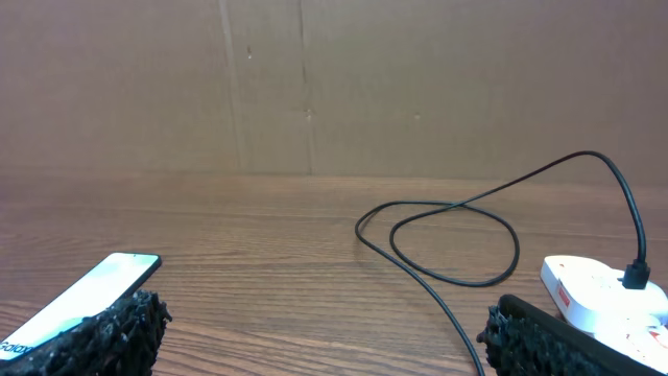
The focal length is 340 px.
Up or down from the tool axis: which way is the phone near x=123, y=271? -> down
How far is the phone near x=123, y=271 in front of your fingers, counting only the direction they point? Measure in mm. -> 250
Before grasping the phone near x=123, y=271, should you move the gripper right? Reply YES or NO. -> NO.
